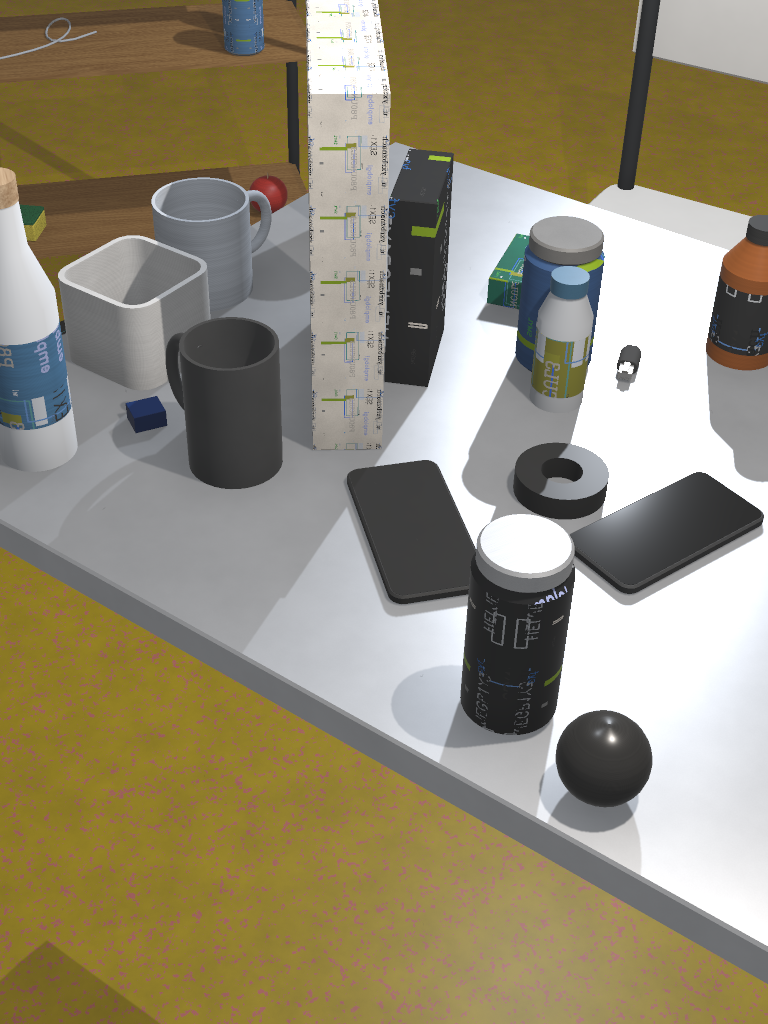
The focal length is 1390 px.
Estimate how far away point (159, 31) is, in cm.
237.0
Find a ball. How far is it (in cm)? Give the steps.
Location: (603, 758)
Endpoints: (603, 710), (603, 806)
Size in pixels = 806 - 710 = 96 px
True size ≈ 5.5 cm
Depth = focal length × true size / size in pixels = 1390 × 5.5 / 96 = 79.6 cm
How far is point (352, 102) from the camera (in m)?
0.920
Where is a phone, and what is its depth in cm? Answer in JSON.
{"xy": [664, 532], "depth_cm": 101.7}
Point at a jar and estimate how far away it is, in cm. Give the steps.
Location: (517, 623)
Endpoints: (467, 617), (567, 631)
Size in pixels = √((567 - 467)² + (631 - 617)²) = 101 px
True size ≈ 6.0 cm
Depth = focal length × true size / size in pixels = 1390 × 6.0 / 101 = 82.6 cm
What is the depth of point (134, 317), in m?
1.115
